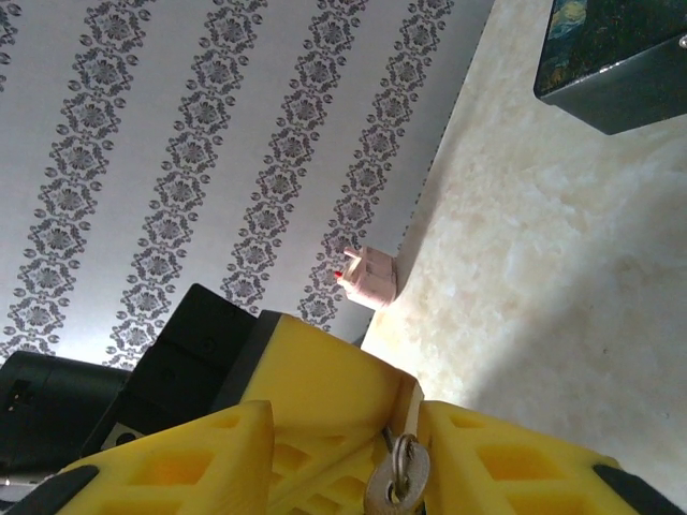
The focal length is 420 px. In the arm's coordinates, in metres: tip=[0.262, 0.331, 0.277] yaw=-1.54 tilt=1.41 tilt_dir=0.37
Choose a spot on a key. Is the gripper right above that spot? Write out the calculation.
Key: pixel (397, 488)
Where the gripper would land: (346, 421)
Error right in the image ≈ 0.012 m
Error up in the image ≈ -0.015 m
Image right, in the arm's axes = (cos(yaw), sin(yaw)) = (cos(-1.54), sin(-1.54)) = (0.031, -1.000)
Image up, in the arm's axes = (-sin(yaw), cos(yaw)) = (1.000, 0.031)
Move = error right × image right + error up × image up = 0.012 × (0.031, -1.000) + (-0.015) × (1.000, 0.031) = (-0.015, -0.012) m
Target = tip + move = (0.262, 0.331) + (-0.015, -0.012) = (0.247, 0.319) m
Distance to move = √((-0.015)² + (-0.012)²) = 0.019 m
Lined up (within 0.02 m)? 0.019 < 0.02, so yes
